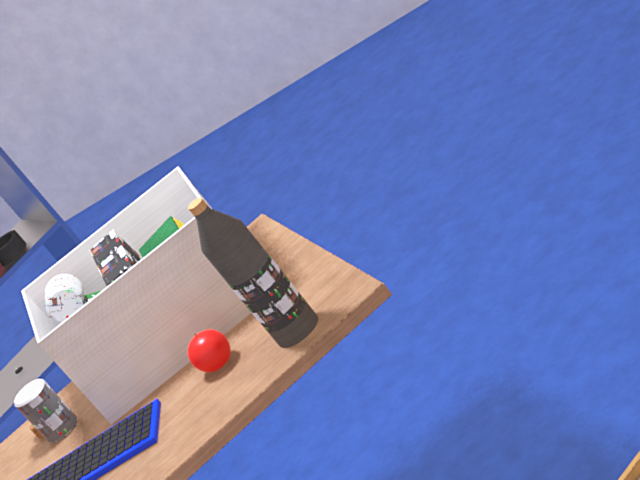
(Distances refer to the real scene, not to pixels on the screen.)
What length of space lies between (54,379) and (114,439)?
2.67 metres

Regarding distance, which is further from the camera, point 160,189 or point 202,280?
point 160,189

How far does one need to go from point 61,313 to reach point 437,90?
2.64 m

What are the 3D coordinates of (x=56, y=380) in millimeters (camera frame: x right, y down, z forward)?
(-880, 469, 5769)

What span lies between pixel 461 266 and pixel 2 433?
1.85 m

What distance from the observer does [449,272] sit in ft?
15.37

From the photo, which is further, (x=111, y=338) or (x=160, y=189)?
(x=160, y=189)

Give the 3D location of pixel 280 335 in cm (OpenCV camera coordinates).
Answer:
(-7.0, 16.9, 305.3)

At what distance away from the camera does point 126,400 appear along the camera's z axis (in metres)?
3.26

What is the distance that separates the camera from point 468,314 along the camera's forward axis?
14.589 ft

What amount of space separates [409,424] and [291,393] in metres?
0.57

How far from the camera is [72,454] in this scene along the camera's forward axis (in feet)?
10.58

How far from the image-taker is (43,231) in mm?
5042

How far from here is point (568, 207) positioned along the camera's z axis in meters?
4.56

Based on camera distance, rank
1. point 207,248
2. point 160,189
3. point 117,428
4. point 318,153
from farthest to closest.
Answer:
1. point 318,153
2. point 160,189
3. point 117,428
4. point 207,248

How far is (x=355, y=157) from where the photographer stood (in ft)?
18.69

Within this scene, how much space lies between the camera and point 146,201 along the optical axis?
11.366 feet
